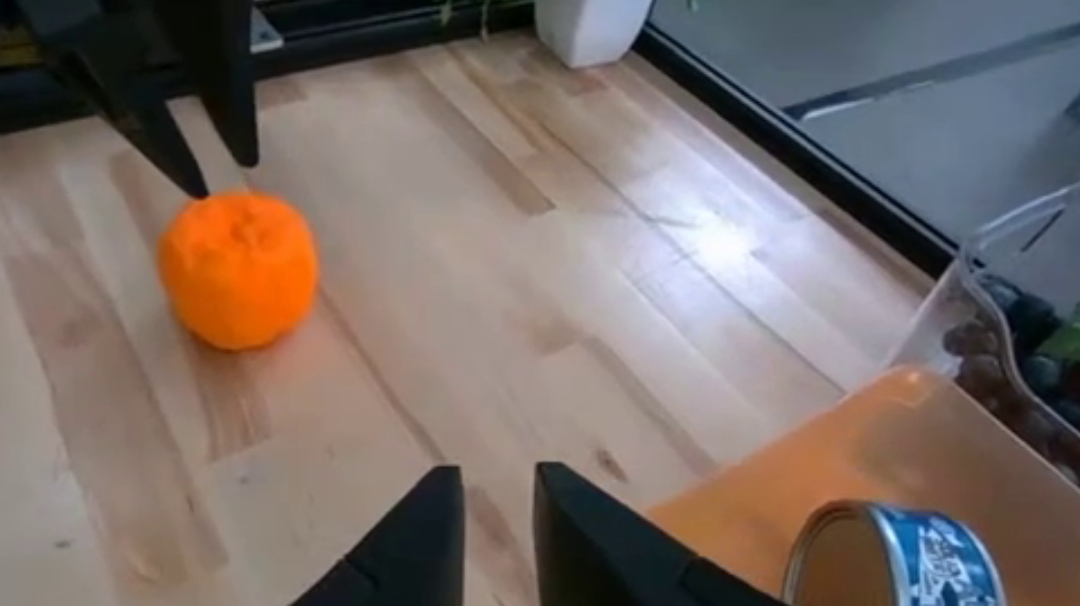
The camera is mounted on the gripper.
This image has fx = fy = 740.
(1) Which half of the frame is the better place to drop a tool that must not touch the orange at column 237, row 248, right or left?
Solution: right
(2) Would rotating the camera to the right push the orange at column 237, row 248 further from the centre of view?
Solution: yes
